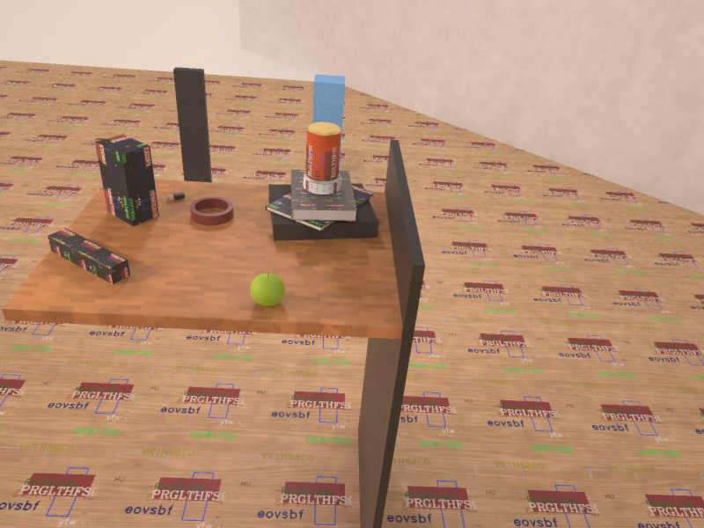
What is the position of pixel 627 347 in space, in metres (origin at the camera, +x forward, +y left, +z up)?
(2.493, -1.201, -0.363)

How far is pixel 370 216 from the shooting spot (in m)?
1.29

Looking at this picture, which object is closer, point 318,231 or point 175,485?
point 318,231

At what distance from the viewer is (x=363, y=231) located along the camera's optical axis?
1.27 meters

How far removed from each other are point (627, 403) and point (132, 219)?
75.77 inches

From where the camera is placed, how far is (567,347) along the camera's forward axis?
8.087 feet

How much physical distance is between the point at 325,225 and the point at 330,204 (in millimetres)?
51

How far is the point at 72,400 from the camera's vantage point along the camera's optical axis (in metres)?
2.03

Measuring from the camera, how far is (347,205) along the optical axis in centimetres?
124.4

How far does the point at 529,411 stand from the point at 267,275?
1.47 m

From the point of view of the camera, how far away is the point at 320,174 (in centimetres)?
124.6

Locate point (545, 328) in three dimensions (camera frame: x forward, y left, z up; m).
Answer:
(2.562, -0.867, -0.290)

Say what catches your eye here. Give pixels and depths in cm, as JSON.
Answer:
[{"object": "can", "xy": [323, 150], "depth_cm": 121.6}, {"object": "box", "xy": [89, 255], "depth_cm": 108.4}]

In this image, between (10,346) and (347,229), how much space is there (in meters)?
1.69

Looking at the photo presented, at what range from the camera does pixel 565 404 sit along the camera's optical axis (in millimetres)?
2180

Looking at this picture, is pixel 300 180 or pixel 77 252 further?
pixel 300 180

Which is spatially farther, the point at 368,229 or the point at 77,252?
the point at 368,229

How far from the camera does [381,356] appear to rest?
136.1 centimetres
